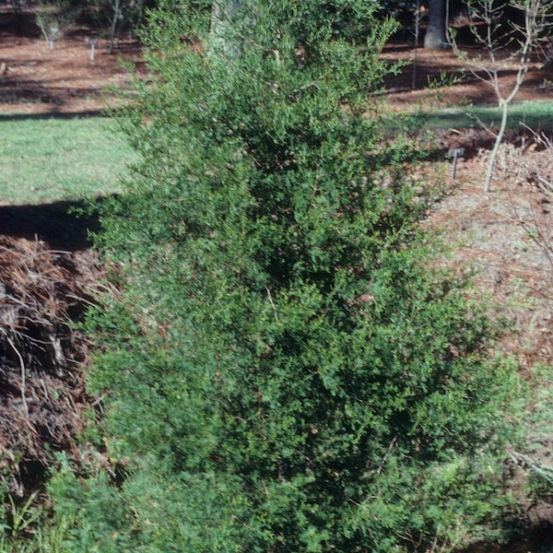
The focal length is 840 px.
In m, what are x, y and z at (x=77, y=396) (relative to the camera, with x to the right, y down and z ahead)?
(-1.50, 0.91, 6.38)

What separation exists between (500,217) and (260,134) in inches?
223

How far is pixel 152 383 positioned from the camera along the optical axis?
3.97 m

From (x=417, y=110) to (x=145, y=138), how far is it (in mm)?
1444

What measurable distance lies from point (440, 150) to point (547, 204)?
1.66 metres

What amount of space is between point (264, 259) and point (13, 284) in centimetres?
324

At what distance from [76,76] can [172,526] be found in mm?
13791

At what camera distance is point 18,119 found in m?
12.0

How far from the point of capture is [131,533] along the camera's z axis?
4.06 meters

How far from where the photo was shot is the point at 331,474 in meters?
4.03

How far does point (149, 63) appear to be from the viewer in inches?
184

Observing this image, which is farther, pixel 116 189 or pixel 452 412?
pixel 116 189

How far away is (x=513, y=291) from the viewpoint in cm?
812

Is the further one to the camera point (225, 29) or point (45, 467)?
point (45, 467)

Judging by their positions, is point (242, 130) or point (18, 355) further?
point (18, 355)

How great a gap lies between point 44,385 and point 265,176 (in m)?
3.05

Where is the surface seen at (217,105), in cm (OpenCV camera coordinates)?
(-29, -82, 405)

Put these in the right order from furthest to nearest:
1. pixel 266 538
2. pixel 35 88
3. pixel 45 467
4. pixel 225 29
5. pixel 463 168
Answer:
pixel 35 88
pixel 463 168
pixel 45 467
pixel 225 29
pixel 266 538

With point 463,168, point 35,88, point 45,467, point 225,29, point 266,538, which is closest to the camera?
point 266,538

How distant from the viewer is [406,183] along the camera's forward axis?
435 cm

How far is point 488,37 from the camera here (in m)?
9.39

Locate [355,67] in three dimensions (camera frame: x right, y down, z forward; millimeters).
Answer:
(394, -1043, 4219)

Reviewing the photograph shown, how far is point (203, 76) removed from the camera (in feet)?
13.6
